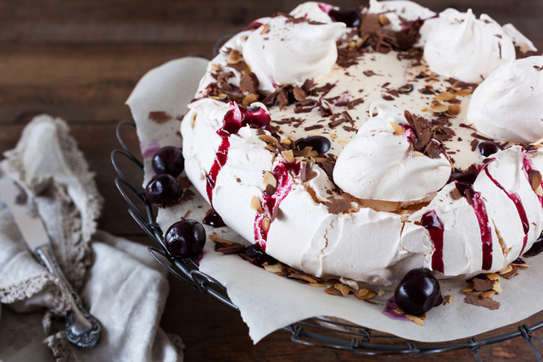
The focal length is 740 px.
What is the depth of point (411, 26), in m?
0.526
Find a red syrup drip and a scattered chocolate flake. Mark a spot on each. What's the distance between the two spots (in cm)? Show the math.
Red syrup drip: pixel (478, 208), depth ≈ 38.1 cm
Scattered chocolate flake: pixel (482, 302), depth ≈ 38.6 cm
Gap in the image plane ≈ 4.9 cm
Depth gap = 38.6 - 38.1 = 0.5 cm
Straight-line distance = √(gap in the image plane² + depth gap²) = √(4.9² + 0.5²) = 4.9 cm
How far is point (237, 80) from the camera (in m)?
0.474
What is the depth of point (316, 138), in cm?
42.1
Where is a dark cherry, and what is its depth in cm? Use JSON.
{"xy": [417, 292], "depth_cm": 37.1}
